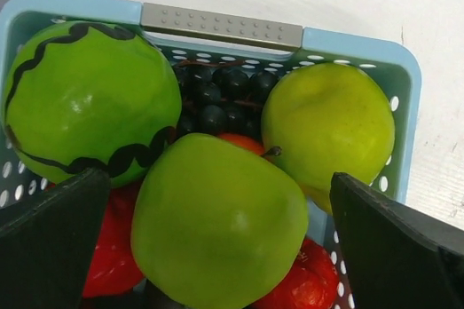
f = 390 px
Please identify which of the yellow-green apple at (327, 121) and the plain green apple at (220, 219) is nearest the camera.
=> plain green apple
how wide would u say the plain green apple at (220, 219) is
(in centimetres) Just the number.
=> 7.0
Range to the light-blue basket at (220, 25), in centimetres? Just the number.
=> 18.5
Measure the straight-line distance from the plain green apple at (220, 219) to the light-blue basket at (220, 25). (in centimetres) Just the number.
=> 9.4
